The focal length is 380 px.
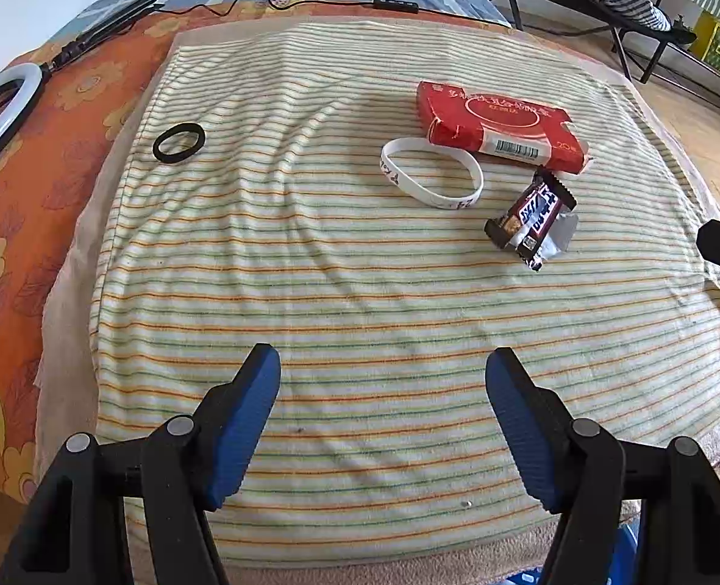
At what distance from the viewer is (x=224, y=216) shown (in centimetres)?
21.6

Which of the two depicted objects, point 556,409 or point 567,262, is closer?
point 556,409

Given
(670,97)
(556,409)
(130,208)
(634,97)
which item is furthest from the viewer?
(670,97)

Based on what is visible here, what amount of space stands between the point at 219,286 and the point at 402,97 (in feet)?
0.71

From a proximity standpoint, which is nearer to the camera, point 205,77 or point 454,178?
point 454,178

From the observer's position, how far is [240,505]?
0.15m

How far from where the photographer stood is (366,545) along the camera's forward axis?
0.14 m

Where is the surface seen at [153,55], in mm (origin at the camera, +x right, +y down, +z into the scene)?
(-258, -278, 337)

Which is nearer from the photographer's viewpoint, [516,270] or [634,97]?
[516,270]

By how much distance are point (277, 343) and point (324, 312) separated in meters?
0.03

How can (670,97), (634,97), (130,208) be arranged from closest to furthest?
(130,208) → (634,97) → (670,97)

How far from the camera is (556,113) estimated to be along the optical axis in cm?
27.7

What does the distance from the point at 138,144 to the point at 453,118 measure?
9.55 inches

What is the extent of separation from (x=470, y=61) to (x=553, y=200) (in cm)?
20.8

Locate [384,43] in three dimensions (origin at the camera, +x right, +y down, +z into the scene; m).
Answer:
(0.023, -0.259, 0.330)

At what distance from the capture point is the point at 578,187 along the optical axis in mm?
261

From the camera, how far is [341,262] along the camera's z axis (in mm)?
210

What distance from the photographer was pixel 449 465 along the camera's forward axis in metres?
0.17

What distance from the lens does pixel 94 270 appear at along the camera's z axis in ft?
0.63

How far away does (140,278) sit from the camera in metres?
0.19

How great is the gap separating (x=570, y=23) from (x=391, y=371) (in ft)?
6.41

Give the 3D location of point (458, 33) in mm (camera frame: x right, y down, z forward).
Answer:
(113, -303, 355)

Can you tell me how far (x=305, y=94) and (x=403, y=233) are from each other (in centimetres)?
15.4
